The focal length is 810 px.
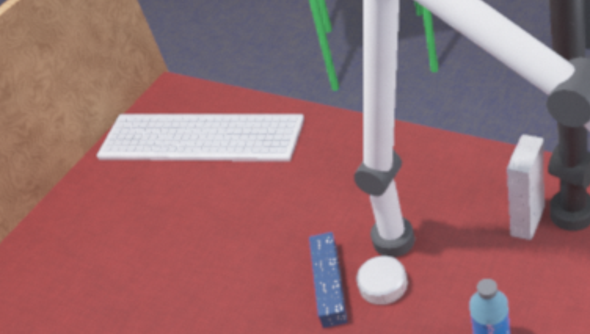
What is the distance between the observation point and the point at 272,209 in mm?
1625

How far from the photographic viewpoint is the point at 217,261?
1.56 m

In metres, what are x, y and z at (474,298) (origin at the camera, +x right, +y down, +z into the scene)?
(0.276, 0.204, 1.218)

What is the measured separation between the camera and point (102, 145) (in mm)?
1888

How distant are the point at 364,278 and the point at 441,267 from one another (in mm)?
142

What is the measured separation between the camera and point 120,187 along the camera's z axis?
69.82 inches

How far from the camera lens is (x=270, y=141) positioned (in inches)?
68.66

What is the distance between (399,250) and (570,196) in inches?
12.62

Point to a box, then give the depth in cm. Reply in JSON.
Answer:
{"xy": [526, 187], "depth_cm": 132.6}

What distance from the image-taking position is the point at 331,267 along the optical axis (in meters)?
1.44

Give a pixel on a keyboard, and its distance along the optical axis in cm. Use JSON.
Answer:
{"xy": [203, 138], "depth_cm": 180.0}

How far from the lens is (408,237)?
1.45 metres

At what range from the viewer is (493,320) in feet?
3.95

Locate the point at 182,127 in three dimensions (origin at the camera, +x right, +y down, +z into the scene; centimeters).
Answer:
(-24.1, -8.4, 184.4)
